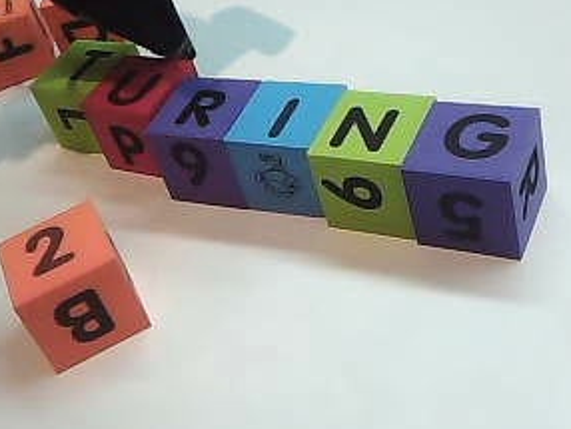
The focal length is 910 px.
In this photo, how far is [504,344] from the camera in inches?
15.27

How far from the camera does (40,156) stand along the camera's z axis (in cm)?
57.5

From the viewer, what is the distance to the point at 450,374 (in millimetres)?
384

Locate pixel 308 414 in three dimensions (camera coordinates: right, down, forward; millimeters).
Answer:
(10, 84, 387)

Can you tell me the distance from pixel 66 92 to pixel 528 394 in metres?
0.308

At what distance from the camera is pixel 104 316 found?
0.425 m

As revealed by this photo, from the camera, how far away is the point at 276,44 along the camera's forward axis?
60.0 centimetres

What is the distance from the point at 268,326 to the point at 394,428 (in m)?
0.082

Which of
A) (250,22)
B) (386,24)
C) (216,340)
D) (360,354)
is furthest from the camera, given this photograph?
(250,22)

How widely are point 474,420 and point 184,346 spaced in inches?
5.47

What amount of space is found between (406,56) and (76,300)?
0.259 metres

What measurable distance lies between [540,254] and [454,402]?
3.42 inches

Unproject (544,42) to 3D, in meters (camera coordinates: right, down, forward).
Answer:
(0.150, -0.100, 0.530)

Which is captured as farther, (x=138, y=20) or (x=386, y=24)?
(x=386, y=24)

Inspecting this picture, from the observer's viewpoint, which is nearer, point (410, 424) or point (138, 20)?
point (410, 424)

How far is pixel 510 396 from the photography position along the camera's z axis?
0.370m

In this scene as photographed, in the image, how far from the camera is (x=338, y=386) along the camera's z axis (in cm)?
39.3

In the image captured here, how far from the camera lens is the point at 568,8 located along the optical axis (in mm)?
549

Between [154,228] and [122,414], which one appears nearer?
[122,414]

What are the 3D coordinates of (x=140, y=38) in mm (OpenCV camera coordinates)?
(-81, -98, 502)

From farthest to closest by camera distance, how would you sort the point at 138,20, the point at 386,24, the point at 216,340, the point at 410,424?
the point at 386,24 > the point at 138,20 > the point at 216,340 > the point at 410,424

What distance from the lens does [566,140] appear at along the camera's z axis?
0.467 metres

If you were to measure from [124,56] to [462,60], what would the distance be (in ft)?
0.658
